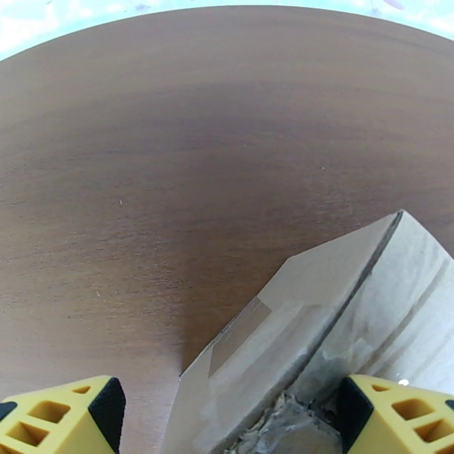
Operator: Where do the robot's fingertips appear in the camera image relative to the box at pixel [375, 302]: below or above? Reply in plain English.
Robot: In the camera image, the robot's fingertips are below the box at pixel [375, 302].
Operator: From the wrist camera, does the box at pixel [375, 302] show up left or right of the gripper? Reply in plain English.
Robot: The box lies to the gripper's right.
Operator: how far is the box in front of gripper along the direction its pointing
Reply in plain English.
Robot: To be level with the box, the gripper must still advance 0.3 in.
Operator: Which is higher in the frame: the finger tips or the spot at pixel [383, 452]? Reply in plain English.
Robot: In the frame, the finger tips appear higher than the spot at pixel [383, 452].
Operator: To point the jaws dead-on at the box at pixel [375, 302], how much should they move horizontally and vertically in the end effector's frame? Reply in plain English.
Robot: The sideways and vertical offset from the gripper's axis to the box at pixel [375, 302] is 1.5 in to the right and 1.1 in up.
